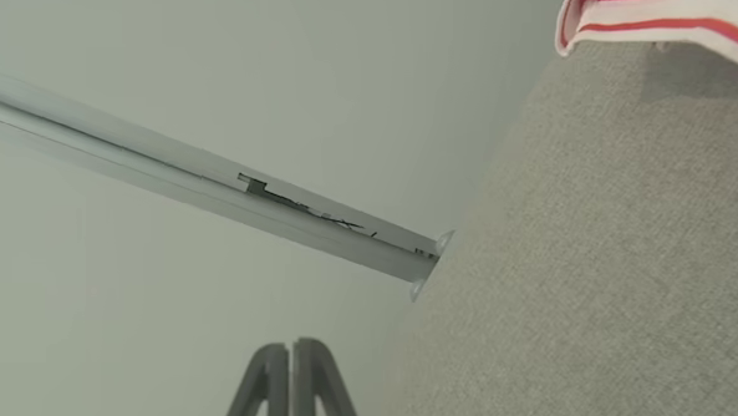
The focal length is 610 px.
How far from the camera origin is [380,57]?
72.4cm

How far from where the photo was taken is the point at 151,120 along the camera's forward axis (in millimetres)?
707

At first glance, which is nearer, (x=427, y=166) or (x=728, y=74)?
(x=728, y=74)

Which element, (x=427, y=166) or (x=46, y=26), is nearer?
(x=46, y=26)

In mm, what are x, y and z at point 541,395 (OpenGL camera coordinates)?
(73, -80, -268)

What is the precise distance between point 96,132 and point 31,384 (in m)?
0.386

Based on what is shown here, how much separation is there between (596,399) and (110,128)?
2.090ft

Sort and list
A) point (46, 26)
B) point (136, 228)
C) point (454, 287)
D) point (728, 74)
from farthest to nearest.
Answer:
point (136, 228), point (46, 26), point (454, 287), point (728, 74)

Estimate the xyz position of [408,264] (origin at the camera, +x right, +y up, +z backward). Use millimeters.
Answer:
(47, -75, -827)

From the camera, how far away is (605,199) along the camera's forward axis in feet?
0.955

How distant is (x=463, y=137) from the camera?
2.525 ft

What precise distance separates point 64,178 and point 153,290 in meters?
0.180

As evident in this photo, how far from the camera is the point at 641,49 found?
1.053 ft

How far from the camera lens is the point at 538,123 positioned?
0.404 m

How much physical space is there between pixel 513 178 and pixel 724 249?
18.5 cm

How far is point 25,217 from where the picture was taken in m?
0.723

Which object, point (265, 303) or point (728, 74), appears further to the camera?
point (265, 303)

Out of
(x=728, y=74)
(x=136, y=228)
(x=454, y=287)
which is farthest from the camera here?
(x=136, y=228)

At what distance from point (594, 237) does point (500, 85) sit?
0.494 meters

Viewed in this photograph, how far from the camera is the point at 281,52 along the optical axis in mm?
705

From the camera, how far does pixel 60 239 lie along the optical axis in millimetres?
740

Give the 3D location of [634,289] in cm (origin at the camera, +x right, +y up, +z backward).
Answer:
(9.8, -3.2, -24.8)

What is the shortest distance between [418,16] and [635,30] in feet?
1.628
